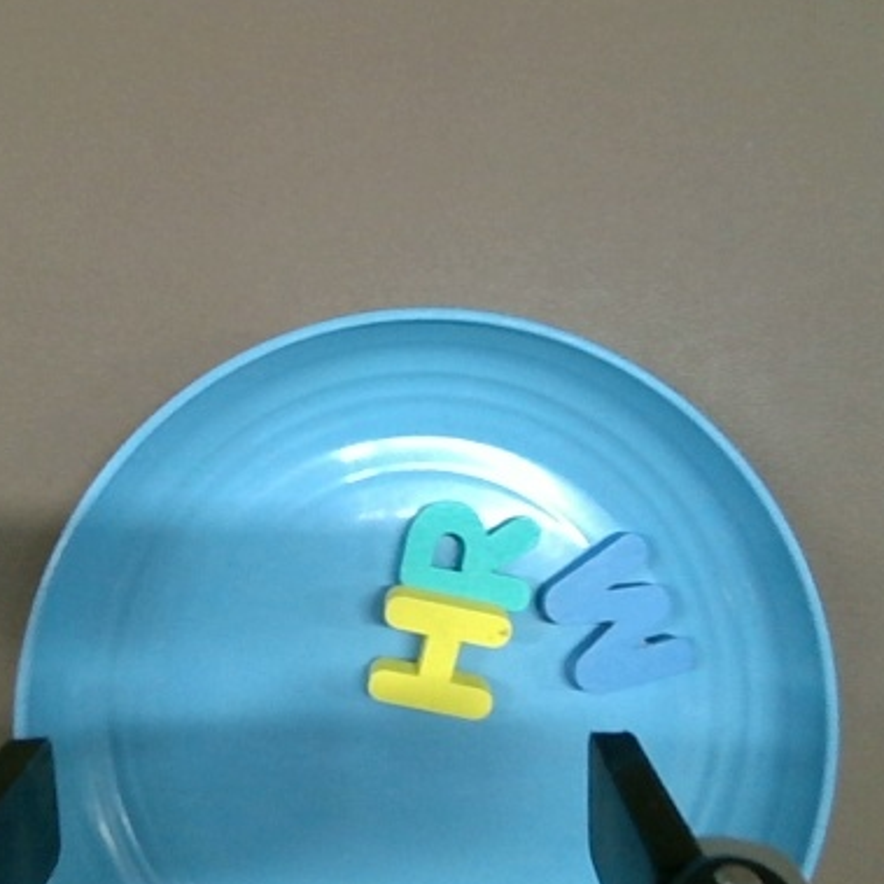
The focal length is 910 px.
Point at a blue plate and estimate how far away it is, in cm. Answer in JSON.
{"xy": [267, 817], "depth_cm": 22.8}
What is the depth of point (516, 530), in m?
0.233
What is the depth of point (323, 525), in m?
0.235
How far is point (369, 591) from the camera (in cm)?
23.5
